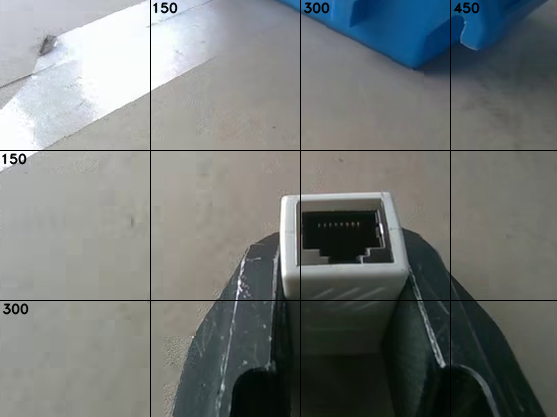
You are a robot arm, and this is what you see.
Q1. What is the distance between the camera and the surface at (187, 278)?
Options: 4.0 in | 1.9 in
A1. 4.0 in

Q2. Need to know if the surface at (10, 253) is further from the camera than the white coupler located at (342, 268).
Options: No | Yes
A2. Yes

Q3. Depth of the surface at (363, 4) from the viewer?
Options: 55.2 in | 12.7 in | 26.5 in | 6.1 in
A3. 6.1 in

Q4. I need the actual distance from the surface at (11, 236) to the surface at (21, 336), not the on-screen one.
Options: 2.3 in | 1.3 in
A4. 1.3 in

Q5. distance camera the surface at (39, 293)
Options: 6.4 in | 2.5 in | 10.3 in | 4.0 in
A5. 4.0 in

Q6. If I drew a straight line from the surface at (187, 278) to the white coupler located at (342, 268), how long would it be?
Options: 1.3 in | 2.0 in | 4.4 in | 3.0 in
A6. 2.0 in

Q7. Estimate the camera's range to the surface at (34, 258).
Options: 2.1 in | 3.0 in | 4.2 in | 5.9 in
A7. 4.2 in

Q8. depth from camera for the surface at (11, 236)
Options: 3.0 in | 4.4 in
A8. 4.4 in

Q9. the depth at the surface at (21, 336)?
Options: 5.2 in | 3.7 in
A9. 3.7 in

